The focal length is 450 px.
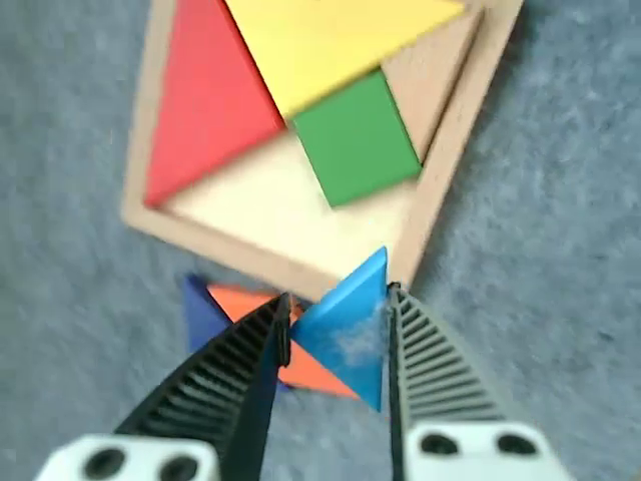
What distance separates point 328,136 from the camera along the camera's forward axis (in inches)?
6.35

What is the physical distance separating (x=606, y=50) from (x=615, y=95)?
0.014 metres

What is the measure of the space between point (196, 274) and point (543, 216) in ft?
0.467

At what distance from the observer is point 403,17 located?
14.6 centimetres

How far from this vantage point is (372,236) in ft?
0.568

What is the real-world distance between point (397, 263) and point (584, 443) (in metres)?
0.100

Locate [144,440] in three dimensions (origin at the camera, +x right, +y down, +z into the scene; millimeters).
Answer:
(-29, 33, 75)

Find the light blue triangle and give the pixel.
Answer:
[346,336]

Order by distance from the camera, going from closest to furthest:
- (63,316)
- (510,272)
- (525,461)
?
(525,461)
(510,272)
(63,316)

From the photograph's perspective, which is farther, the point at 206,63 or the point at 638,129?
the point at 206,63

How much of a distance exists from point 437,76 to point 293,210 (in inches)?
2.81

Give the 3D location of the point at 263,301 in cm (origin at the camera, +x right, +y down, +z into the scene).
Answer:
(-2.3, 2.5, 18.5)

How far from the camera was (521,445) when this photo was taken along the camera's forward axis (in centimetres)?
7.4

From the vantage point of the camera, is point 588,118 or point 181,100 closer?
point 588,118

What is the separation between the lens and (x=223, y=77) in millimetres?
167

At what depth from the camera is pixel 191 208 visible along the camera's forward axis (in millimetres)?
190

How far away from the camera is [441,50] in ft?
0.479

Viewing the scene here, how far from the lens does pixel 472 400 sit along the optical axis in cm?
8.5
